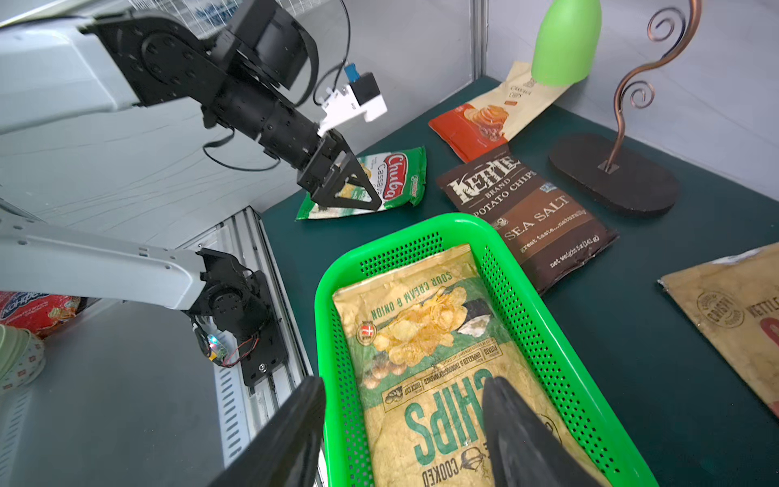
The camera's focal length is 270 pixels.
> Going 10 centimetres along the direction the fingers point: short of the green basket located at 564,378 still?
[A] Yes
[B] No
A
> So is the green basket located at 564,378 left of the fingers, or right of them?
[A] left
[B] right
B
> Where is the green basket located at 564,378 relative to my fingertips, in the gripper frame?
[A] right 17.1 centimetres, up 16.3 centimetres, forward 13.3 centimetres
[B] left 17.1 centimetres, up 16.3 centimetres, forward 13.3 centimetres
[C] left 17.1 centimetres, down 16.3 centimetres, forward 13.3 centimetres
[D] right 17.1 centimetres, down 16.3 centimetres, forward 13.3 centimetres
D
